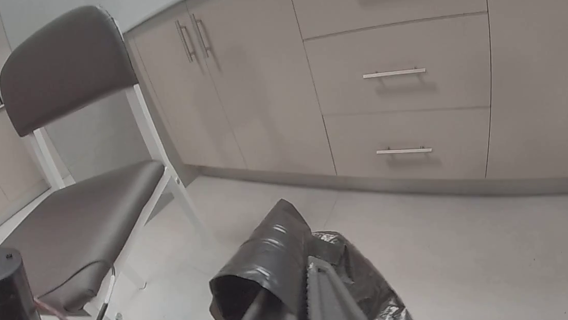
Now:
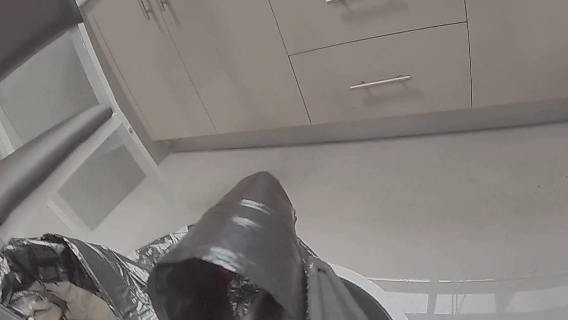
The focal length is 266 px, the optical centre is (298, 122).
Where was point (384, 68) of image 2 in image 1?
[409, 138]
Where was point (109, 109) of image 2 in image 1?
[161, 164]
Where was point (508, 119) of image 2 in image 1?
[518, 188]
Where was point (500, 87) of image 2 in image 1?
[513, 164]
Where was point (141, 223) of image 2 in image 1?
[170, 247]
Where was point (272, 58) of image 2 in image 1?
[307, 115]
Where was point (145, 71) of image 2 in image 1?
[184, 104]
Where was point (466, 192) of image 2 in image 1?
[469, 257]
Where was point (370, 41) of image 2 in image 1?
[399, 114]
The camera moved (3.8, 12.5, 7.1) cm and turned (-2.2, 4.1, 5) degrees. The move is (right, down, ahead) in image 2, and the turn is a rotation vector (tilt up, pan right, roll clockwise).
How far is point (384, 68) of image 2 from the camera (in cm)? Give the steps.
Same point in image 1: (409, 138)
Lens distortion: too large to triangulate
Estimated depth ≈ 63.6 cm
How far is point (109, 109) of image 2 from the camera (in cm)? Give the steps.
Same point in image 1: (161, 164)
Lens distortion: too large to triangulate
Estimated depth ≈ 44.2 cm
